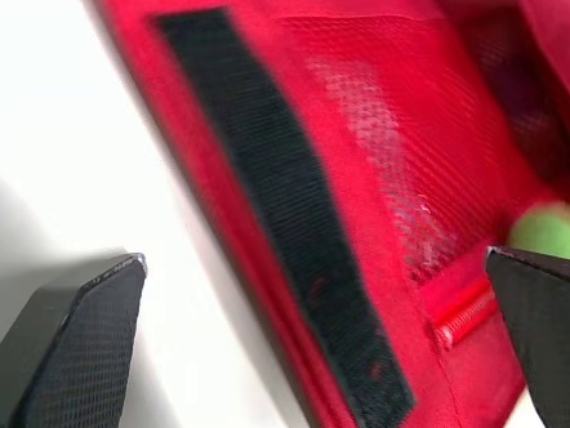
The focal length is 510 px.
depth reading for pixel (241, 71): 4.8 inches
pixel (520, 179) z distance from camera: 8.1 inches
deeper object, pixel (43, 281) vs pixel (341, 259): Pixel (341, 259)
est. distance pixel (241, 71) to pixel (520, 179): 5.3 inches
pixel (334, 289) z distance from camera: 4.5 inches
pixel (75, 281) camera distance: 3.0 inches
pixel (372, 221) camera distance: 5.3 inches
